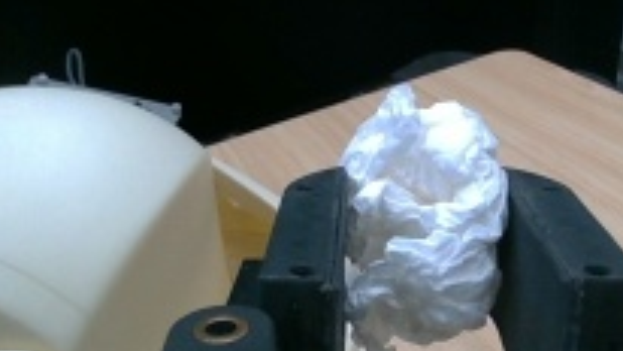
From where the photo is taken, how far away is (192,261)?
197mm

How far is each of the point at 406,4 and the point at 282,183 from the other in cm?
87.8

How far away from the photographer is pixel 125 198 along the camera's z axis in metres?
0.171

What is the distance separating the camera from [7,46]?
3.197 feet

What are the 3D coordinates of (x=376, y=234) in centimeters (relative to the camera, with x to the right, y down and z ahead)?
(1.0, 0.9, 9.6)

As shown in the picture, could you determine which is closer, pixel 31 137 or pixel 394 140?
pixel 394 140

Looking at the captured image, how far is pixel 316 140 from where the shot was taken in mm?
599

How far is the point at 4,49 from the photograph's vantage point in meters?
0.974

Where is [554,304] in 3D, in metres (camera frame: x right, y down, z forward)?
(0.029, 0.015, 0.076)

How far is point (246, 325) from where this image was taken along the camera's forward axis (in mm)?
70

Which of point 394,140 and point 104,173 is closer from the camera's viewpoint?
point 394,140

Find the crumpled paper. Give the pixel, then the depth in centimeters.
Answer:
(424, 216), 9.4 centimeters

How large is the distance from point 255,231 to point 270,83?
3.330 ft

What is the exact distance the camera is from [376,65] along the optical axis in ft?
4.448

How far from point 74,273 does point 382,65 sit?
1254 millimetres

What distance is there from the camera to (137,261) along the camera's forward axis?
16.7 centimetres

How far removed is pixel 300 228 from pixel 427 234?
0.019m

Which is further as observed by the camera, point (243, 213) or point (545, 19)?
point (545, 19)
